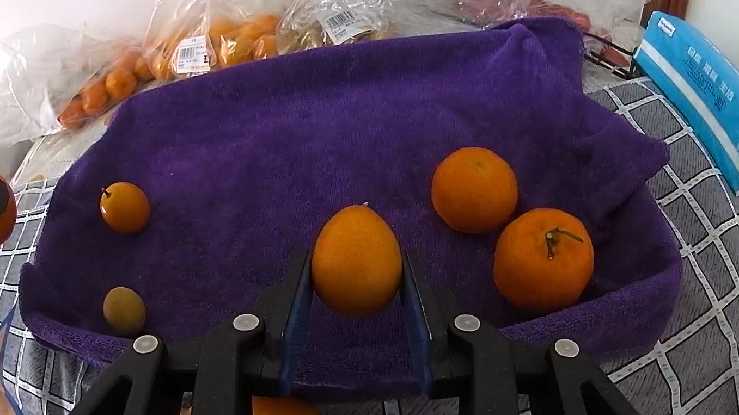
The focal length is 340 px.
(1) Would 'it's to the left of the yellowish fruit near <123, 310>' be a correct hint for locating the small oval orange fruit near <357, 260> in this photo?
A. yes
B. no
Solution: B
(2) To have a horizontal scan of the image reach the small oval orange fruit near <357, 260> before the yellowish fruit near <123, 310>, should it begin at the left or right edge?
A. right
B. left
Solution: A
